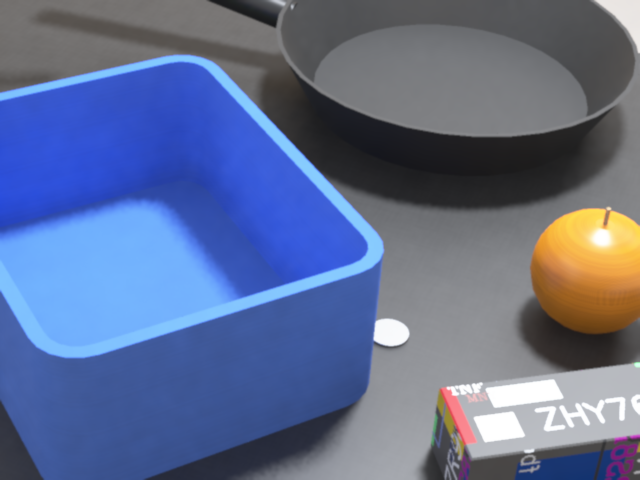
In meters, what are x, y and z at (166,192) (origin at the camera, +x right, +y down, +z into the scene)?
(-0.092, -0.028, 0.828)

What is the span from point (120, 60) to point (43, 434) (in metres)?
0.39

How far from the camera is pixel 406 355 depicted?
28.70 inches

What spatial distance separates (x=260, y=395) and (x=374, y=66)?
365 millimetres

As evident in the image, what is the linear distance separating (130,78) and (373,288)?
0.21 metres

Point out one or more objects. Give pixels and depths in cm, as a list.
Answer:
- coin [390, 333]: 73.9 cm

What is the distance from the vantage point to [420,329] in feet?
2.45

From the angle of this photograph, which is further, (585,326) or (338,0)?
(338,0)

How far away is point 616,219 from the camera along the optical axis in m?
0.73

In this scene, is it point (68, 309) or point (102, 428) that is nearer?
point (102, 428)

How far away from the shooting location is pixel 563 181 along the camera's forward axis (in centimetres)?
86.7

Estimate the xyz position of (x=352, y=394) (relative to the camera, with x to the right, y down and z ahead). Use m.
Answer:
(0.016, 0.077, 0.694)

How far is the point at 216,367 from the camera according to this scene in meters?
0.63

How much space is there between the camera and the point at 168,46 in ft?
3.19

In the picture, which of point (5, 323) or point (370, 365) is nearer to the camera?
point (5, 323)

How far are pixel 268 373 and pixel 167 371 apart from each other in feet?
0.18

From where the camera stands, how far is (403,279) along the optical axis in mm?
780

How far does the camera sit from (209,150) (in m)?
0.81
